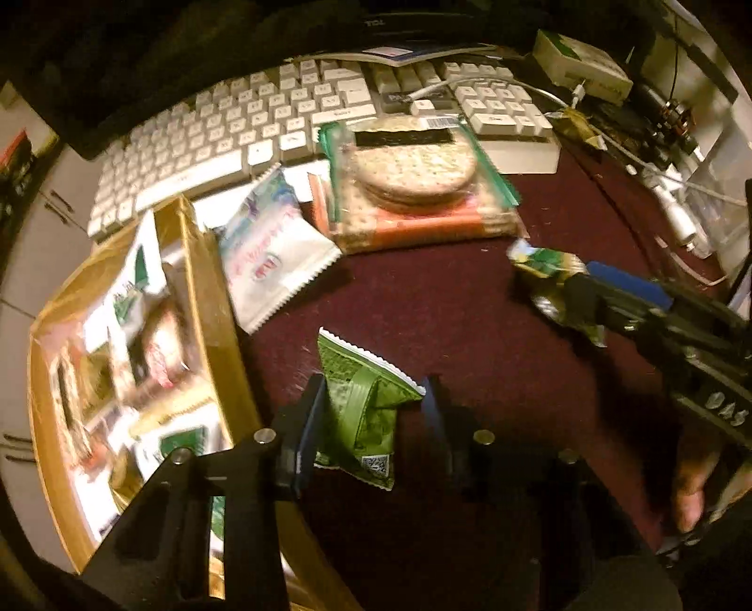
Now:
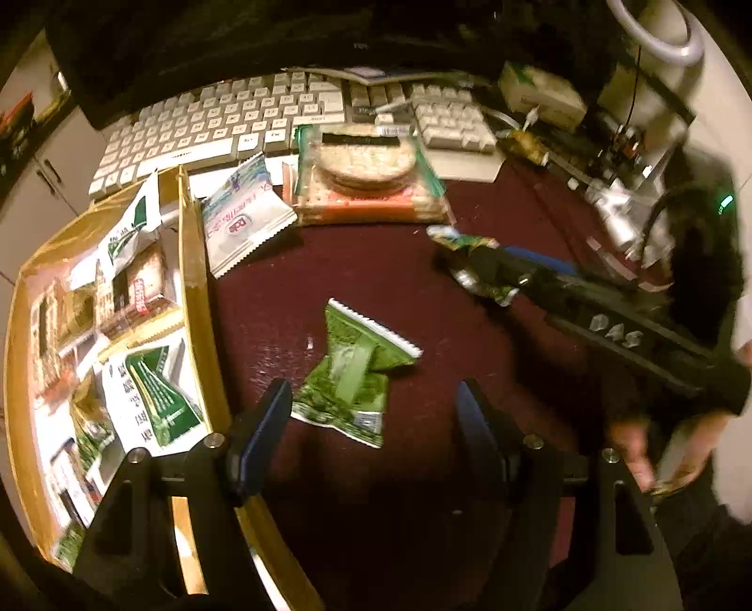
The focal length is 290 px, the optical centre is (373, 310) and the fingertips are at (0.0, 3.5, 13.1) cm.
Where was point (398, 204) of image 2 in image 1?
[464, 219]
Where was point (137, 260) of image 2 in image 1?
[149, 322]
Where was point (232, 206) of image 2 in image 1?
[254, 240]
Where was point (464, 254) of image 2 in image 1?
[551, 280]
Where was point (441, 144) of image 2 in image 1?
[493, 132]
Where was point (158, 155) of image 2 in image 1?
[156, 182]
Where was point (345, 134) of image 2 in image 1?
[383, 131]
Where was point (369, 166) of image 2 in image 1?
[423, 173]
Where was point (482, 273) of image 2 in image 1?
[572, 303]
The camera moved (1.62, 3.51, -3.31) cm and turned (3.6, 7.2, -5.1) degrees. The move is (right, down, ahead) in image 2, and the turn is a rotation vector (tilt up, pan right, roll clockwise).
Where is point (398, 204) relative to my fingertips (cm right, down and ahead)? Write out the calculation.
Same point in image 1: (464, 219)
Lens distortion: small
Corrected for the turn = (464, 219) rotated by (-3.6, -7.2, 5.1) degrees = (431, 248)
Shift in y = 248 - 204 = 44 px
Pixels from centre = 248 - 310 = -62 px
Depth = (focal length · move down - pixels from centre · move ahead) / shift = (290 · 3.51 - (-62) · (-3.31)) / 44 = (1017.9 - 205.22) / 44 = 812.68 / 44 = 18.5 cm
Right of the camera ≈ 1.7 cm
Down from the camera ≈ -7.1 cm
Offset = (right, down, depth) - fingertips = (1.7, -7.1, 18.5) - (0.0, 3.5, 13.1) = (1.7, -10.6, 5.4) cm
Would closing now pinch that exact spot? no
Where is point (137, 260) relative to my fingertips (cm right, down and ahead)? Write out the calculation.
Same point in image 1: (149, 322)
Lens distortion: too large to triangulate
Depth ≈ 14.5 cm
Right of the camera ≈ -15.9 cm
Down from the camera ≈ -3.4 cm
Offset = (right, down, depth) - fingertips = (-15.9, -3.4, 14.5) - (0.0, 3.5, 13.1) = (-15.9, -6.9, 1.4) cm
Would closing now pinch that exact spot? no
